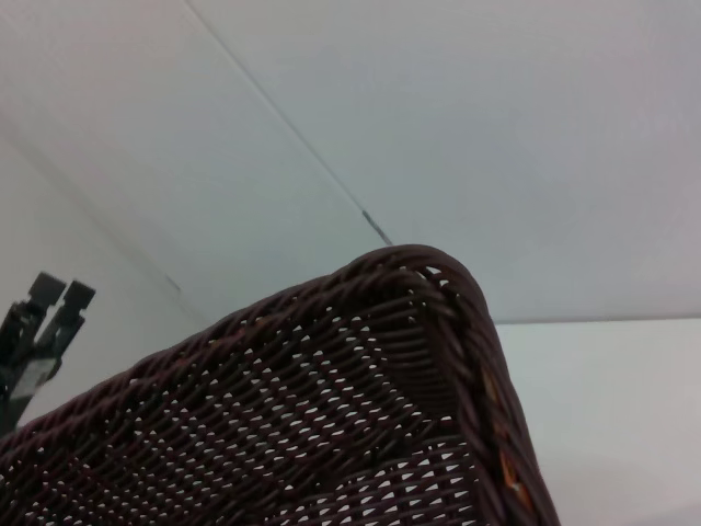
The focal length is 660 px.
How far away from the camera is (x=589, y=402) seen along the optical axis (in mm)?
481

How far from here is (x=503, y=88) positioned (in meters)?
0.43

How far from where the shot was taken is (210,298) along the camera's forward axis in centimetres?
114.9

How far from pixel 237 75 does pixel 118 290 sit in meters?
0.75

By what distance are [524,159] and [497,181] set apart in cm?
3.6

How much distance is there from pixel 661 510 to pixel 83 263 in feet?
3.53

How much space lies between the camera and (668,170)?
0.40 m

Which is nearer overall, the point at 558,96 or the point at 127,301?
the point at 558,96

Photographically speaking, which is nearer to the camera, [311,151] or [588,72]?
[588,72]

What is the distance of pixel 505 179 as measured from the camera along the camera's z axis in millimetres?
493

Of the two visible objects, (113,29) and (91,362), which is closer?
(113,29)

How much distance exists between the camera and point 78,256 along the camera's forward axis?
120.6cm

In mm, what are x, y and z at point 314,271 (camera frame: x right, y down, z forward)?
(-53, 8, 812)

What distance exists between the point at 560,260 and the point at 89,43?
0.56 metres

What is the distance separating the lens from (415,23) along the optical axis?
1.439 ft

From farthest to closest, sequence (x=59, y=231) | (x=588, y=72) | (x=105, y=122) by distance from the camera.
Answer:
(x=59, y=231) → (x=105, y=122) → (x=588, y=72)

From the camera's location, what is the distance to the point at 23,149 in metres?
1.16

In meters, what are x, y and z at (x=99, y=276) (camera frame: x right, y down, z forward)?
(-0.474, 0.022, 1.223)

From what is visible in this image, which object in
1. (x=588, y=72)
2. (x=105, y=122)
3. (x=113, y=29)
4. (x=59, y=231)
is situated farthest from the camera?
(x=59, y=231)

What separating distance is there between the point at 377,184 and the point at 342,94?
0.09 meters

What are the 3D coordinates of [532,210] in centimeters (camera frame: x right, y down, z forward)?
(13.1, -4.0, 49.9)

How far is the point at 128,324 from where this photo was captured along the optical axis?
1248mm

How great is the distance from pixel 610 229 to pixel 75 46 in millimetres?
624
